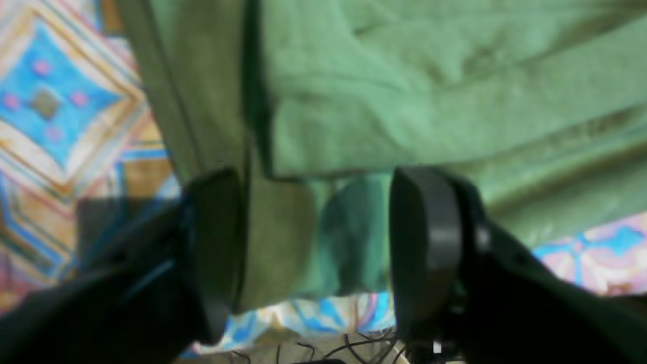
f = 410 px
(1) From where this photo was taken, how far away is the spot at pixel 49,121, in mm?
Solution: approximately 126 mm
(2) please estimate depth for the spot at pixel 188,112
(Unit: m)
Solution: approximately 0.130 m
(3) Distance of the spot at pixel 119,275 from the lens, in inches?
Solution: approximately 2.9 in
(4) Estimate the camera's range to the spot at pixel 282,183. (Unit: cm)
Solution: approximately 12.3 cm
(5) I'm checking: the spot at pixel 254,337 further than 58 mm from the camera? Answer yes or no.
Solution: yes
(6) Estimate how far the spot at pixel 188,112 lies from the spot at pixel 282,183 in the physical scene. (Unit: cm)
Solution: approximately 3.7 cm
